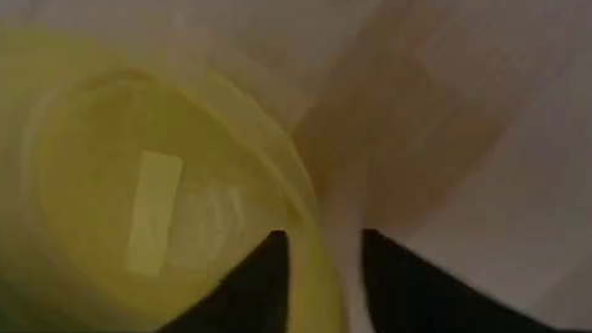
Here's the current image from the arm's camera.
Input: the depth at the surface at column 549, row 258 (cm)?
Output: 11.2cm
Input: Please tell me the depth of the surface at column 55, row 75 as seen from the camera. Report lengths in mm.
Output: 110mm
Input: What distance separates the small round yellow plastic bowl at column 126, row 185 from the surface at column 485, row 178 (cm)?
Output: 10.0cm
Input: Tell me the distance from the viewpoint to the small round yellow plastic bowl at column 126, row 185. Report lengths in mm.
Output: 118mm
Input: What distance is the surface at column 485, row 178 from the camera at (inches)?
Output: 4.1in
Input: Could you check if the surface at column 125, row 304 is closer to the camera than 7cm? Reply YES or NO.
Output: NO
